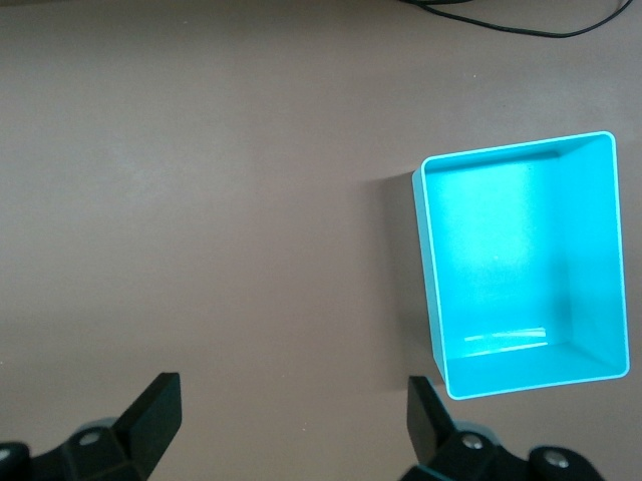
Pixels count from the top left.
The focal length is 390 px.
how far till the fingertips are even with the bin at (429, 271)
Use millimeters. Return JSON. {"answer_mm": 376}
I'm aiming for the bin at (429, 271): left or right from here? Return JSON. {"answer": "right"}
